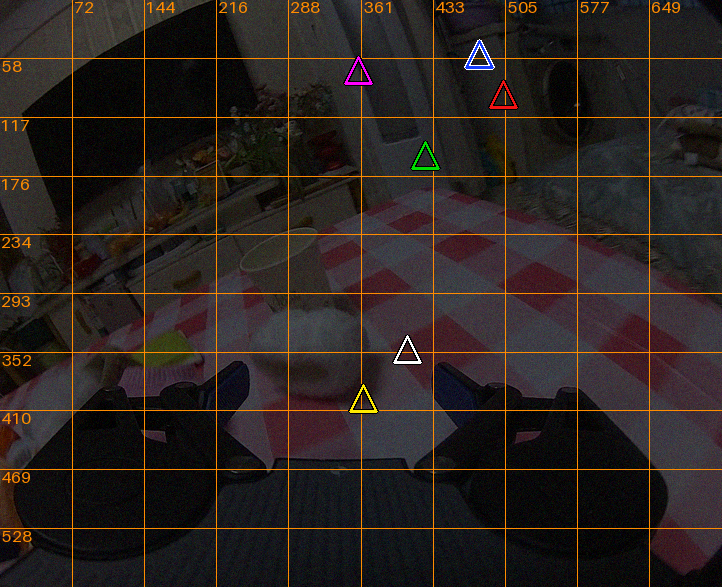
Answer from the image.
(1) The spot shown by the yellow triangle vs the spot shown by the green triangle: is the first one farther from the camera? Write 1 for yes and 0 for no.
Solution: 0
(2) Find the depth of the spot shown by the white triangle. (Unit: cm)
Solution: 23.9 centimeters.
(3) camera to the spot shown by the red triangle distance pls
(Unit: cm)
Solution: 127.2 centimeters.
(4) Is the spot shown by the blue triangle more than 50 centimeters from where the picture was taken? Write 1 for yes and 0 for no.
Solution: 1
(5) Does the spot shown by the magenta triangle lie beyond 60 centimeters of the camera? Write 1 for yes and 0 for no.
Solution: 1
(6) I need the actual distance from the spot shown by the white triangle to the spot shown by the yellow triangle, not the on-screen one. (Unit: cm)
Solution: 5.1 centimeters.
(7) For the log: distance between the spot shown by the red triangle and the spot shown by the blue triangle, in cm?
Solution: 23.7 centimeters.
